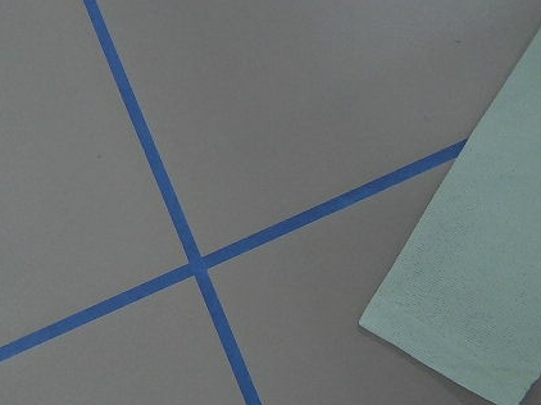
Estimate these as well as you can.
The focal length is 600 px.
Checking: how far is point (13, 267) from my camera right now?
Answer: 457 mm
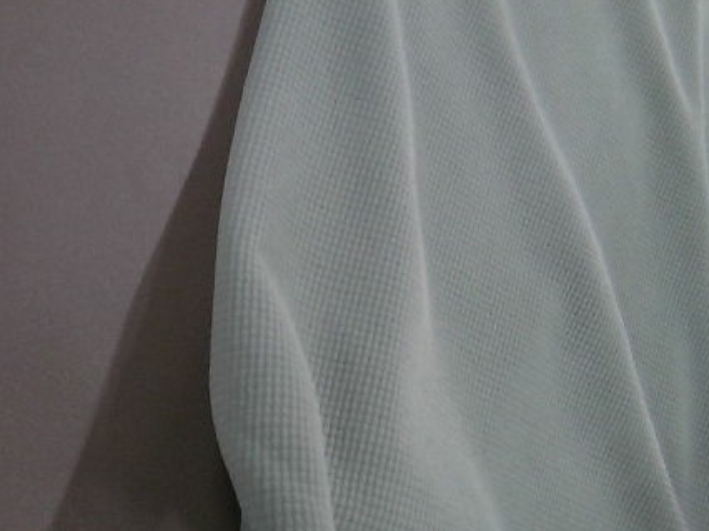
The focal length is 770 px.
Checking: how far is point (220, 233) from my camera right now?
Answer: 203 mm
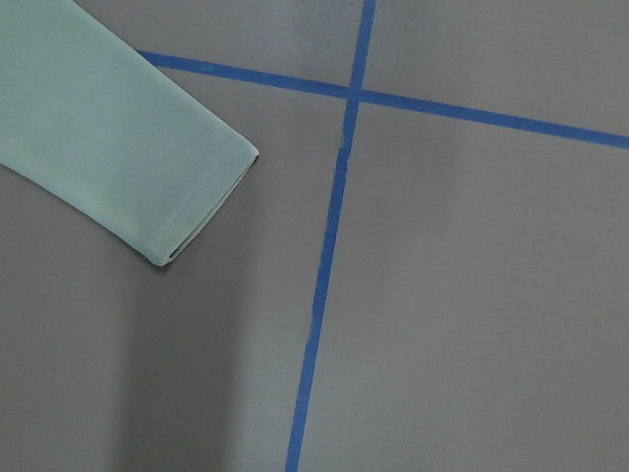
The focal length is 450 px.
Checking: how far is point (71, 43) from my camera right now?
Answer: 364 mm
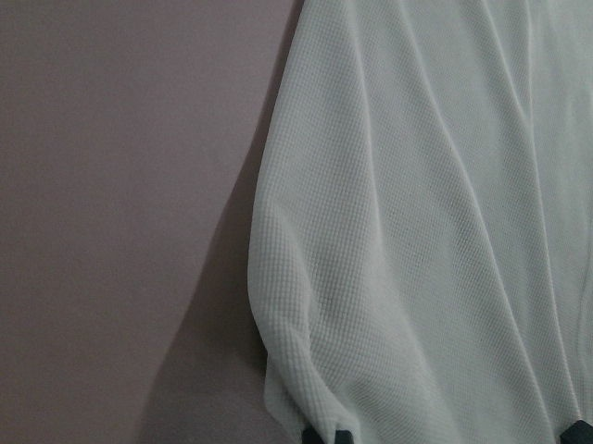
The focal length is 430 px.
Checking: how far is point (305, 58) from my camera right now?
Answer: 227 mm
